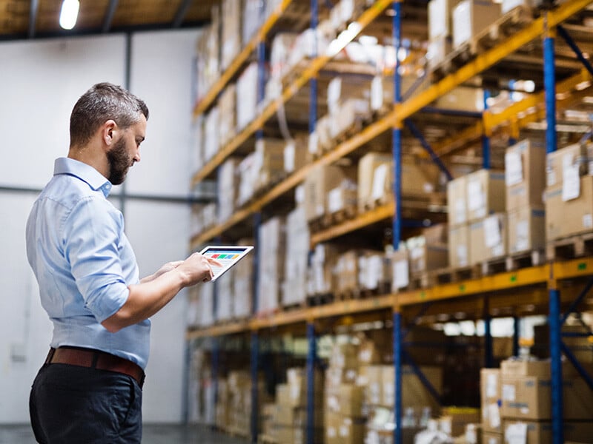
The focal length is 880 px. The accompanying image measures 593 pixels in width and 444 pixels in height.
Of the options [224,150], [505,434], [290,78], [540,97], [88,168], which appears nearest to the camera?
[88,168]

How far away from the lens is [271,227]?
426 inches

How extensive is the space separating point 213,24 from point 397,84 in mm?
6647

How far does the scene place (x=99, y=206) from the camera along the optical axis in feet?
7.39

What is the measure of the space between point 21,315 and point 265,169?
350cm

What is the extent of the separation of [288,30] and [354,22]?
2.98 metres

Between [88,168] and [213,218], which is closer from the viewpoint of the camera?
[88,168]

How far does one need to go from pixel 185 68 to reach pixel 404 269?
859 cm

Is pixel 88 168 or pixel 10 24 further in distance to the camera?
pixel 10 24

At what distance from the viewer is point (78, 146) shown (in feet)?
7.83

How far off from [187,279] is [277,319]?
8326 mm

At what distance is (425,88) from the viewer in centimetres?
711

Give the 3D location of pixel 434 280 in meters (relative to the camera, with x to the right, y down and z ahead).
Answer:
(1.06, 0.44, 6.73)

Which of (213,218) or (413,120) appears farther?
(213,218)

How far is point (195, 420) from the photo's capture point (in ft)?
43.9

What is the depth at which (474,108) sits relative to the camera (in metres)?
7.75

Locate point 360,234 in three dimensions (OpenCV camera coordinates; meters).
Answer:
(0.69, 0.14, 9.49)

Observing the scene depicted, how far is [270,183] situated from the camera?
1102 centimetres

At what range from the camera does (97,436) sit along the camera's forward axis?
224 centimetres

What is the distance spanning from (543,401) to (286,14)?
6.72 metres

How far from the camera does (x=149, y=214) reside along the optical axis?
12.5m

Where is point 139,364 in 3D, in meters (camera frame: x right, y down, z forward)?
(-0.42, 0.38, 2.36)

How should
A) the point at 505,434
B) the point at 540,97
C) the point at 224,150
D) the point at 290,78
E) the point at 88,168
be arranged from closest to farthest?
the point at 88,168, the point at 505,434, the point at 540,97, the point at 290,78, the point at 224,150
